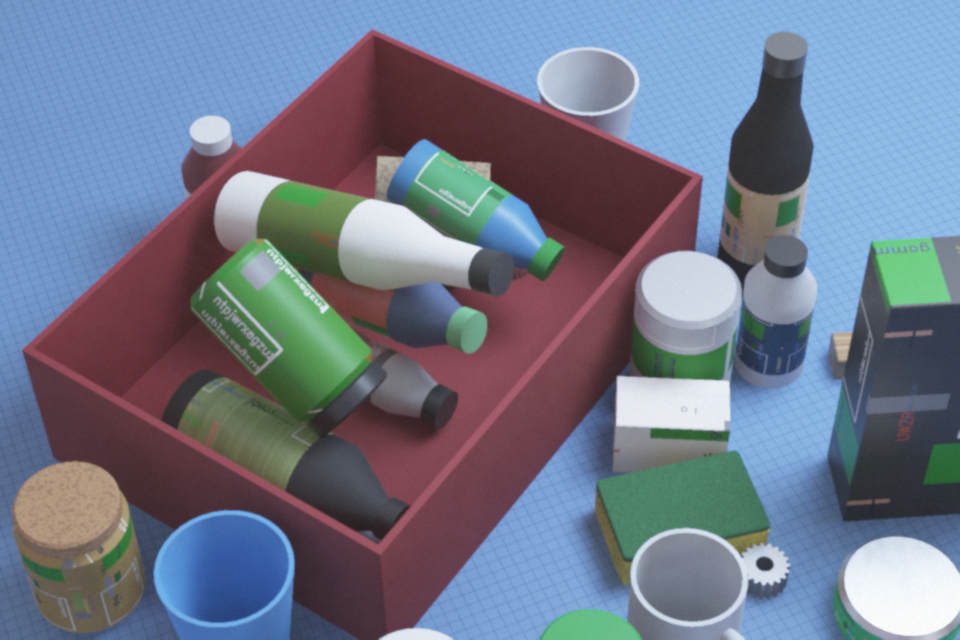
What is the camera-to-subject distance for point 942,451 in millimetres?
1287

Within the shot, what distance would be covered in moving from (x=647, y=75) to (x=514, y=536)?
1.625ft

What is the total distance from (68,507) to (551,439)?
34.3cm

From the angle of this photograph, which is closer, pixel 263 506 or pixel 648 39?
pixel 263 506

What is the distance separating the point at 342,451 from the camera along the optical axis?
1.290 meters

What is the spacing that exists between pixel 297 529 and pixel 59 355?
0.750 ft

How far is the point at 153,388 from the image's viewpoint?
4.674ft

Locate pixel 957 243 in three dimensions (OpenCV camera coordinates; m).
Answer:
(0.301, -0.048, 1.208)

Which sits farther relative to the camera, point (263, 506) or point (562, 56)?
point (562, 56)

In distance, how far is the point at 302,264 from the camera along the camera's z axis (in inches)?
53.40

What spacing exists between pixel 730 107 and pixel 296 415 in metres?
0.542

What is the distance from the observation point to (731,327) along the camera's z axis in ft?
4.400

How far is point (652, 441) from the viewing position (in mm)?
1342

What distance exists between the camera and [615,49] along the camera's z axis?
1.676m

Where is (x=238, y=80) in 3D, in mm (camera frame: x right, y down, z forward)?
(-208, -207, 1655)

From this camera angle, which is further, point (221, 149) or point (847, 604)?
point (221, 149)

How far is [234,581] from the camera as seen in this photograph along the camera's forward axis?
1.261 m

